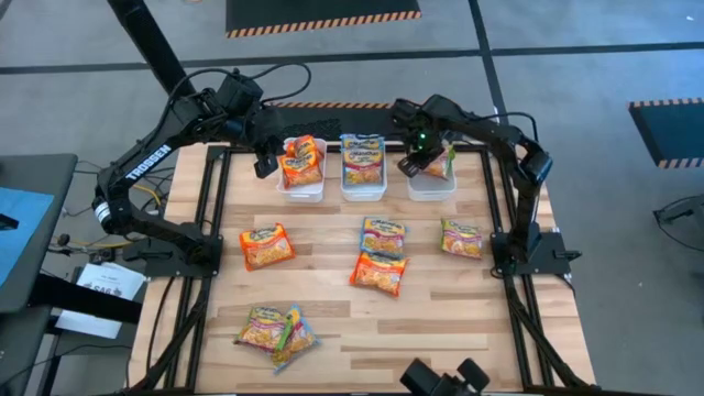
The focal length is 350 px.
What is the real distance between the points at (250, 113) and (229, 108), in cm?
12.7
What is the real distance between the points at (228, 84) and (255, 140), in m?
0.138
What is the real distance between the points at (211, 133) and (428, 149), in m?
0.525
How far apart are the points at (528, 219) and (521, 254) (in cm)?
13.2
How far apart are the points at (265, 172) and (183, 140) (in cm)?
17.3
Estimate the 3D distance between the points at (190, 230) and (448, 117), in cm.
69.1
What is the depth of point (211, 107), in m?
0.656
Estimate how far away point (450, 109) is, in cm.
78.6
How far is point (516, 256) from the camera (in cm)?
93.7
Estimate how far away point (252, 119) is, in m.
0.740
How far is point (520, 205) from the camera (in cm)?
81.9
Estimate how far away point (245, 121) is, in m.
0.732
